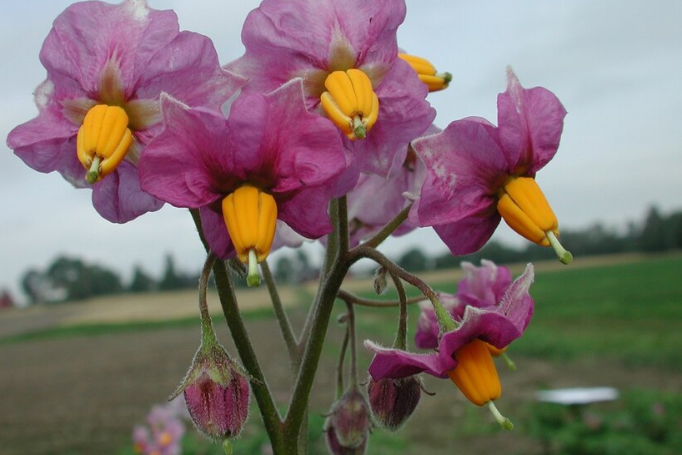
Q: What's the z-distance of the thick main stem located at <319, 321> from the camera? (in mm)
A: 180 mm
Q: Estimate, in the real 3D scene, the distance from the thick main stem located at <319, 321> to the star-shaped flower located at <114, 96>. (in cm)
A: 4.8 cm
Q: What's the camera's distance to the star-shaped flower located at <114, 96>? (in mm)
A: 163 mm
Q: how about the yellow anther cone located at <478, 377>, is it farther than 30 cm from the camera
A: no
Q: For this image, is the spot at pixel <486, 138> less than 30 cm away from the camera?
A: yes
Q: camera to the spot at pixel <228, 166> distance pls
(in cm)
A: 15.3 cm
